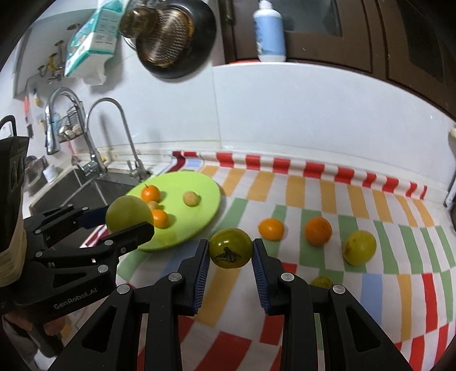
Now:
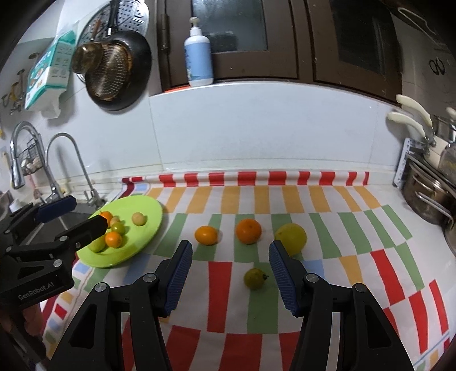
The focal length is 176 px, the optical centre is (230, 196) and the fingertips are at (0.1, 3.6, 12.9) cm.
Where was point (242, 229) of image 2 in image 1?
[313, 228]
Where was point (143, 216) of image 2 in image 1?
[196, 196]
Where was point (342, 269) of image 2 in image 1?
[398, 288]
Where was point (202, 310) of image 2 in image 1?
[258, 317]
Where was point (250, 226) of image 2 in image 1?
[322, 226]
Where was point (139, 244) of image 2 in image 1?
[190, 229]
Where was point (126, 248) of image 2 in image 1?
[173, 230]
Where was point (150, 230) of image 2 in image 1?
[203, 213]
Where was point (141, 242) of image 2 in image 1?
[192, 227]
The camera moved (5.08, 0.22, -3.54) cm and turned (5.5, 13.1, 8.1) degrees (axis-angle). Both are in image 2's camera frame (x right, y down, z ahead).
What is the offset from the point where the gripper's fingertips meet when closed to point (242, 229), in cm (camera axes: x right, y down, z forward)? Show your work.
Match in image 1: (313, 228)
Lens distortion: too large to triangulate
Estimated depth ≈ 27.2 cm
Right of the camera = (x - centre x) * depth / focal length = (242 - 230) * 27.2 / 176 = 1.9 cm
Down from the camera = (y - centre y) * depth / focal length = (229 - 196) * 27.2 / 176 = 5.1 cm
Offset = (right, down, depth) - fingertips = (1.9, 5.1, 27.2) - (0.1, 3.6, 12.9) = (1.8, 1.5, 14.3) cm
Would the fingertips close on that exact spot? no
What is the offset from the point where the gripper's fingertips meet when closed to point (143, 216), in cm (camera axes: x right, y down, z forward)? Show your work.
Match in image 1: (196, 196)
Lens distortion: too large to triangulate
Estimated depth ≈ 32.8 cm
Right of the camera ≈ -17.9 cm
Down from the camera ≈ 4.1 cm
Offset = (right, down, depth) - fingertips = (-17.9, 4.1, 32.8) - (0.1, 3.6, 12.9) = (-18.0, 0.5, 19.9) cm
Would the fingertips close on that exact spot? no
